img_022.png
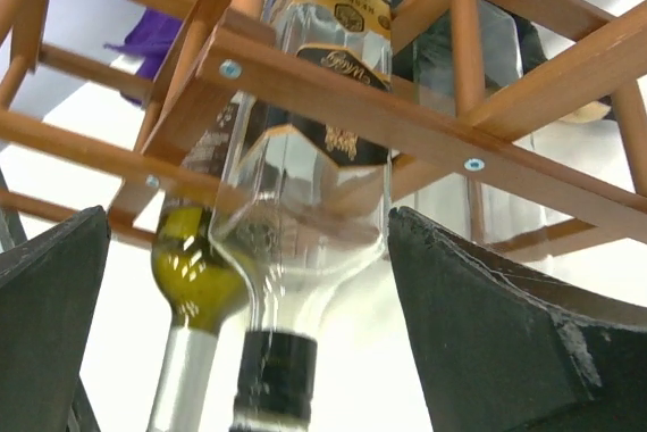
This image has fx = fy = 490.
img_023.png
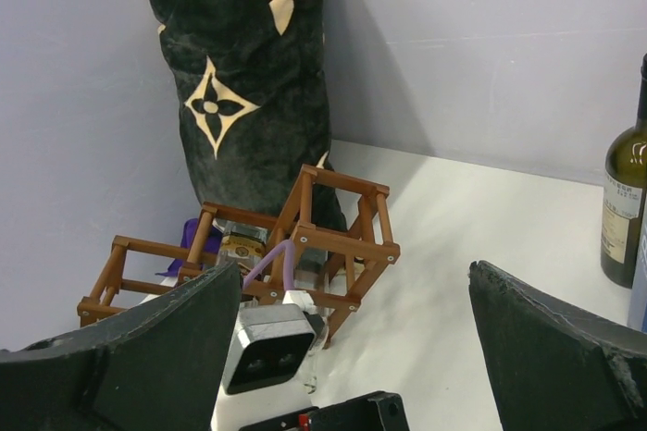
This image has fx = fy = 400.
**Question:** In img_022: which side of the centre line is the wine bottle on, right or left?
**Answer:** left

